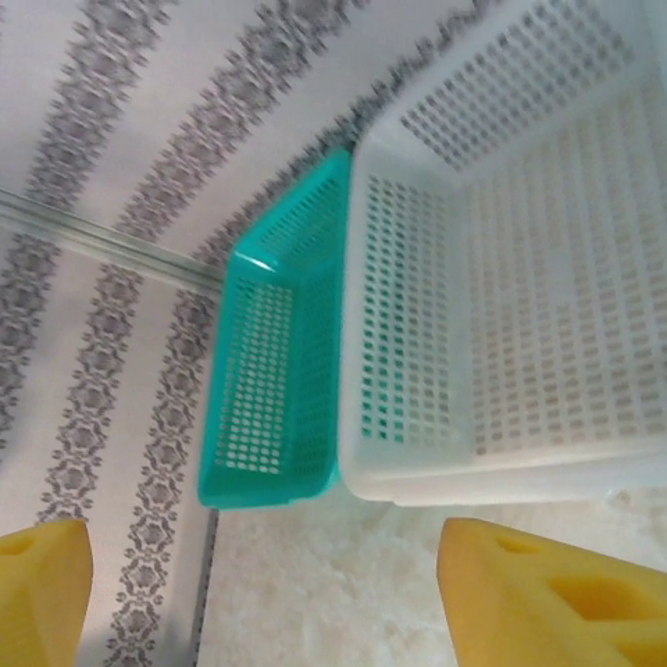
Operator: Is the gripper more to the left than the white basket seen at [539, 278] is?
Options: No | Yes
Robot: Yes
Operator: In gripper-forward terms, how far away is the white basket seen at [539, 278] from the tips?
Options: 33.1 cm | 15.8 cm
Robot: 33.1 cm
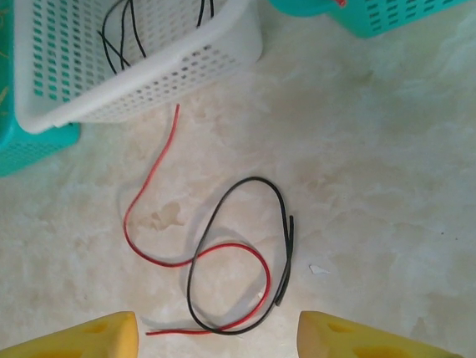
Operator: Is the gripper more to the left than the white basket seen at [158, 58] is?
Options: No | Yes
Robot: No
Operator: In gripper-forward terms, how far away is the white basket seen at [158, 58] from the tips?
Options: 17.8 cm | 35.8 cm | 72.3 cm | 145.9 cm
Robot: 17.8 cm
